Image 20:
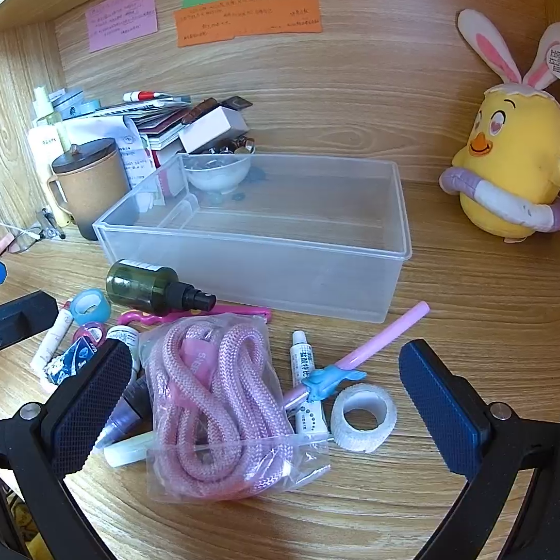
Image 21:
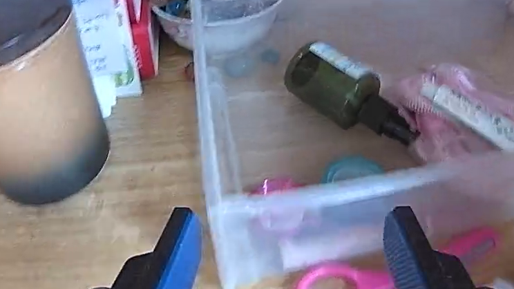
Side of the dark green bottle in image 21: right.
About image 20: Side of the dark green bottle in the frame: left.
